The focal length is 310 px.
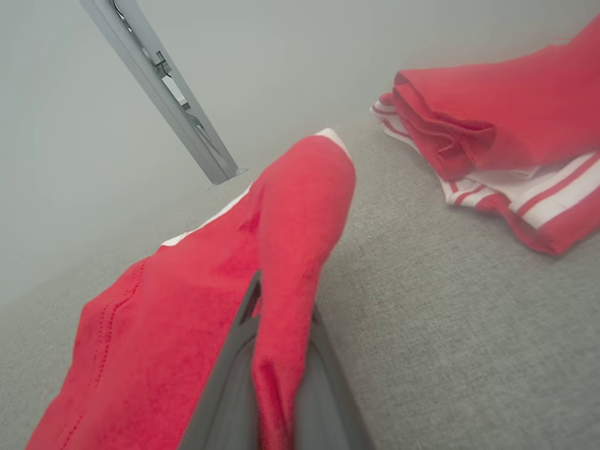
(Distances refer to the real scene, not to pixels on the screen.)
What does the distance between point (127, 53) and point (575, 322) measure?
26.78 inches

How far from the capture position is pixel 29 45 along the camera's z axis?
50.1 centimetres

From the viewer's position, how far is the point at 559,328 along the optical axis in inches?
4.81

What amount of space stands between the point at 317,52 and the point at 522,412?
1.999 ft

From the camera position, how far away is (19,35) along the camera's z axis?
490mm

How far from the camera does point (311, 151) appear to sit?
11.3 cm

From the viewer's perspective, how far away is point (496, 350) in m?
0.125

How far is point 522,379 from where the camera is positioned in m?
0.114

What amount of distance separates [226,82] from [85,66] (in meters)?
0.252

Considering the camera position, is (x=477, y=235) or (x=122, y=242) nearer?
(x=477, y=235)

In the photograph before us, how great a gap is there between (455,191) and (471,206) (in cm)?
1.8

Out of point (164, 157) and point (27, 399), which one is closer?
point (27, 399)

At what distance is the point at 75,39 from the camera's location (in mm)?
512

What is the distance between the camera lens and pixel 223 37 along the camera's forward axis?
1.809 ft

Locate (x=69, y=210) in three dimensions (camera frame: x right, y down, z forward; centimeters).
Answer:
(-53.0, -3.5, 66.4)

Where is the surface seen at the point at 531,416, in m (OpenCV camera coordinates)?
(0.081, 0.067, 0.105)

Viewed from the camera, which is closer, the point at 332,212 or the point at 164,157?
the point at 332,212
